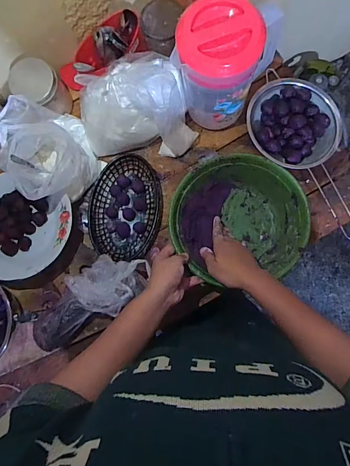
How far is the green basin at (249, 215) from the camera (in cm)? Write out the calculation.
Endpoints: (168, 222), (311, 222)
True span ≈ 26.9 cm
Span in pixels = 311 − 168 = 143 px
Focal length ≈ 340 px
Depth = focal length × true span ÷ span in pixels = 340 × 26.9 ÷ 143 = 64.0 cm
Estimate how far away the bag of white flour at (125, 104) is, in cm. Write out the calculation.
Endpoints: (81, 117), (183, 87)
True span ≈ 19.6 cm
Span in pixels = √((183 − 81)² + (117 − 87)²) = 106 px
Depth = focal length × true span ÷ span in pixels = 340 × 19.6 ÷ 106 = 62.9 cm
